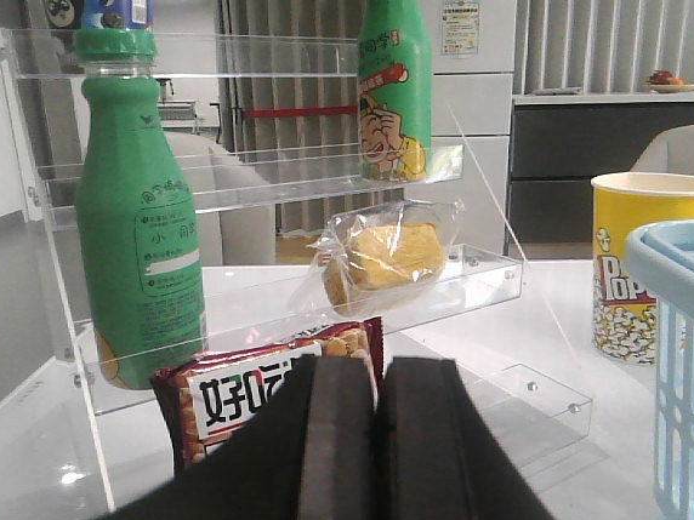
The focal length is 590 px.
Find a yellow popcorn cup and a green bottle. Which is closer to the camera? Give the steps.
Yellow popcorn cup: at (629, 199), depth ≈ 55.4 cm
Green bottle: at (132, 196), depth ≈ 33.0 cm
Comparison: 33.0 < 55.4
Closer to the camera: green bottle
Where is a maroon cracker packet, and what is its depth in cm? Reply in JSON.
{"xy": [211, 394], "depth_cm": 32.8}
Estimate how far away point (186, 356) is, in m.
0.354
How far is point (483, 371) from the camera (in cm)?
60.2
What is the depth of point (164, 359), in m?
0.349
